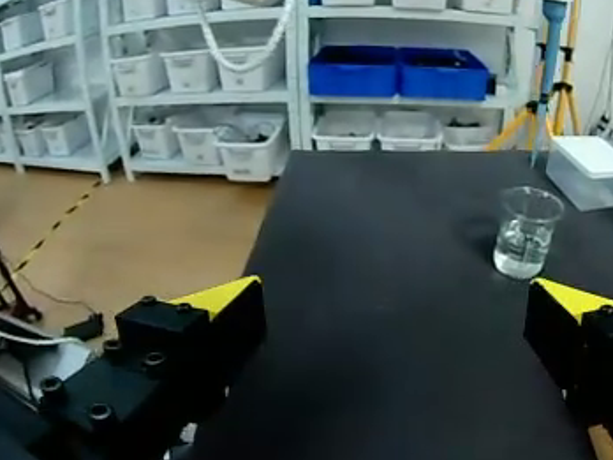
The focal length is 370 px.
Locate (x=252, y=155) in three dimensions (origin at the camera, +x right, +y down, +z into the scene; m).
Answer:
(-0.272, -0.354, 1.808)

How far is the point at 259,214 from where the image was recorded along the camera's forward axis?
1.876 m

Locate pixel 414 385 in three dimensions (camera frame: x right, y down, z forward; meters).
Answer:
(0.079, 0.130, 0.277)

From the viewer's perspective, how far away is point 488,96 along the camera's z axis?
1.587 m

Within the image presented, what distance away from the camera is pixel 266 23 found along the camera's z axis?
1949 millimetres

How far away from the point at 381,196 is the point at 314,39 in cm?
169.3

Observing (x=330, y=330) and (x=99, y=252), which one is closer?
(x=330, y=330)

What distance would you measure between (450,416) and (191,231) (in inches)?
66.59

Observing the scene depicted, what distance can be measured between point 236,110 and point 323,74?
2.275ft

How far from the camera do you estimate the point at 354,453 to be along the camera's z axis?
236 mm

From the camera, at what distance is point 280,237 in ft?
1.495

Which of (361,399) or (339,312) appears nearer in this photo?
(361,399)

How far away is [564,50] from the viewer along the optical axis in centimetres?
139.0

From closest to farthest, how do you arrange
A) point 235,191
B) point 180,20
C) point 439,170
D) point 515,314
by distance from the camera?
point 515,314, point 439,170, point 180,20, point 235,191

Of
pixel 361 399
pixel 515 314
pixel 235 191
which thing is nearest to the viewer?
pixel 361 399

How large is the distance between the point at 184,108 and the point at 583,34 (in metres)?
2.627

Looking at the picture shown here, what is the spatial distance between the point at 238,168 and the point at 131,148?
37.08 inches

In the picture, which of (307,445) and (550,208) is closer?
(307,445)

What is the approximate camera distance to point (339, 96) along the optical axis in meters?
1.656

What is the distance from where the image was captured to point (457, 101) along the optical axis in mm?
1545

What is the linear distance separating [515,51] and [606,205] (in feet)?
5.937

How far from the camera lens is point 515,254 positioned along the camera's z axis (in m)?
0.334

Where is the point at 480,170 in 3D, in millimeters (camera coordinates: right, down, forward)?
(278, -92, 546)
